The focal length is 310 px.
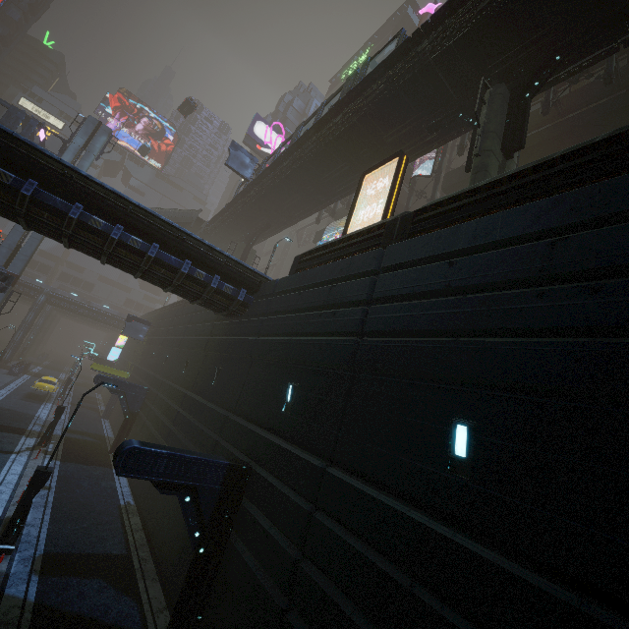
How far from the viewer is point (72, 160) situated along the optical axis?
30203 millimetres

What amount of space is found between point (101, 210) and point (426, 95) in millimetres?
15837

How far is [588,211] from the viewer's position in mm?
5172

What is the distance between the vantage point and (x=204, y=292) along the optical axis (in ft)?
45.5

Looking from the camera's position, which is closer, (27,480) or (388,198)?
(388,198)

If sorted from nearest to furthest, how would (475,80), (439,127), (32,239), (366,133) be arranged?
1. (475,80)
2. (439,127)
3. (366,133)
4. (32,239)

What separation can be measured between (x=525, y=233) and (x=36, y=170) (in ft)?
46.6

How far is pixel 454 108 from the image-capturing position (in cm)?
1532

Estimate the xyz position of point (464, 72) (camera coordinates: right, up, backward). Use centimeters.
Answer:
(685, 1108, -1438)

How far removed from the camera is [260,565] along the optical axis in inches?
296

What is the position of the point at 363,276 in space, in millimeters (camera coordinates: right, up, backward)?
(1449, 1127, -9367)

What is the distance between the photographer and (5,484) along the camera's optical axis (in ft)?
45.8

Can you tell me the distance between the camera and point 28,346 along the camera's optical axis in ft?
192

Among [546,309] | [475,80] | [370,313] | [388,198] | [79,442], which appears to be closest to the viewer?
[546,309]

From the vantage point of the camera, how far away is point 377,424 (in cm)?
688

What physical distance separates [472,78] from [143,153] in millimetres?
65417

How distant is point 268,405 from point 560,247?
8799 millimetres

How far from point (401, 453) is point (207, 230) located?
38.2m

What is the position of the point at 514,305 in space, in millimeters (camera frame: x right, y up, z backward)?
(3473, 162, -5461)

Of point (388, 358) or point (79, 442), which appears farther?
point (79, 442)

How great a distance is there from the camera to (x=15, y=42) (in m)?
78.2

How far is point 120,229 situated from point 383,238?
9.64m

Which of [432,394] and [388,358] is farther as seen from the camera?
[388,358]
